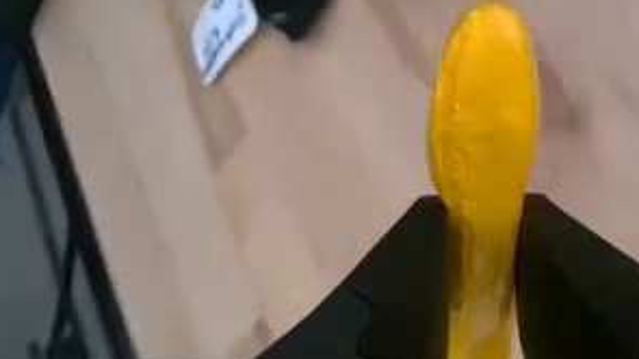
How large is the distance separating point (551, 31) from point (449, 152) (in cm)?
14.1

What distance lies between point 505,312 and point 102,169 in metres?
0.346

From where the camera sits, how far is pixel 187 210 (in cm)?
35.6

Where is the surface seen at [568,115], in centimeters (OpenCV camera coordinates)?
(7.8, -2.0, 21.4)

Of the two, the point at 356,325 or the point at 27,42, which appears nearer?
the point at 356,325

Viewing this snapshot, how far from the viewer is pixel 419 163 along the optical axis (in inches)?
10.06

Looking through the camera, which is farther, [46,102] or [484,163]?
[46,102]

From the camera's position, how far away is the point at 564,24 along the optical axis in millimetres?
215

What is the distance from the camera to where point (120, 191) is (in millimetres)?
402

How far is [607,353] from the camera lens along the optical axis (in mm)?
64

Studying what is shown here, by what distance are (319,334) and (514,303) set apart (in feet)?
0.141

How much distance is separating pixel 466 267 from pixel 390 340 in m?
0.038

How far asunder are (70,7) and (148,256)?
18.0cm

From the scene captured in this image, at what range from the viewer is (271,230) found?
0.312 meters

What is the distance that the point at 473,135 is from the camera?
0.094 m

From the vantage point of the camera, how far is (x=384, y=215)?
0.267 meters

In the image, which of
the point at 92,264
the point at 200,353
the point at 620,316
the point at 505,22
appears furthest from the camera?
the point at 92,264

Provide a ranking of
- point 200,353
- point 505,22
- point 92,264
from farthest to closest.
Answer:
point 92,264 > point 200,353 > point 505,22

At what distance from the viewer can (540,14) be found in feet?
0.725

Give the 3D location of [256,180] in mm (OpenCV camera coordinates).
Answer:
(-26, 0, 321)

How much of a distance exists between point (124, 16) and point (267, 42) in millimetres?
129

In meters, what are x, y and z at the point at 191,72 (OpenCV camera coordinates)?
(-0.062, -0.054, 0.359)

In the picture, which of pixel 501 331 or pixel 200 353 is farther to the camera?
pixel 200 353
